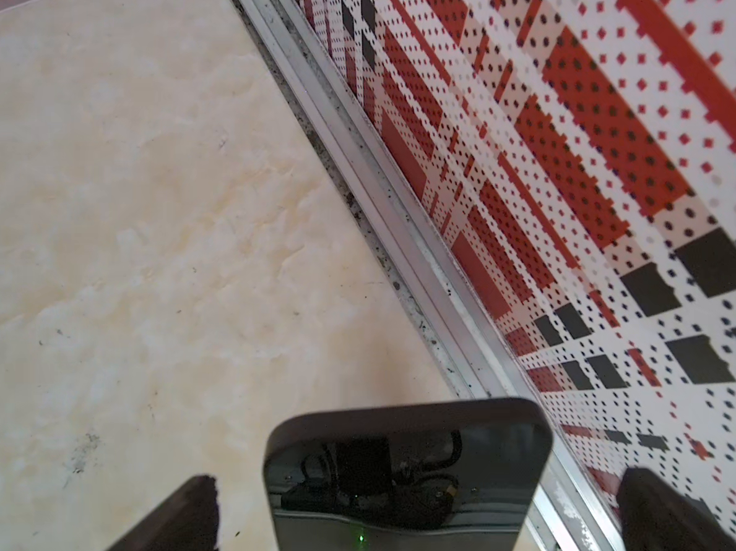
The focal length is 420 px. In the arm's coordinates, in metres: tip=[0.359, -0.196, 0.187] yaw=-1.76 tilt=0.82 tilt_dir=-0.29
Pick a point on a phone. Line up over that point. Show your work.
Phone: at (405, 550)
Where the gripper would land: (410, 501)
Offset right in the picture ≈ 0.001 m
Offset up in the picture ≈ -0.014 m
Picture right, in the arm's axes = (cos(yaw), sin(yaw)) = (cos(-1.76), sin(-1.76)) = (-0.188, -0.982)
Picture up, in the arm's axes = (-sin(yaw), cos(yaw)) = (0.982, -0.188)
Move = offset right × picture right + offset up × picture up = 0.001 × (-0.188, -0.982) + (-0.014) × (0.982, -0.188) = (-0.014, 0.002) m
New position = tip + move = (0.359, -0.196) + (-0.014, 0.002) = (0.345, -0.194) m
Length of the move = √((-0.014)² + 0.002²) = 0.014 m
Lined up before the move (within 0.02 m)? 0.014 < 0.02, so yes
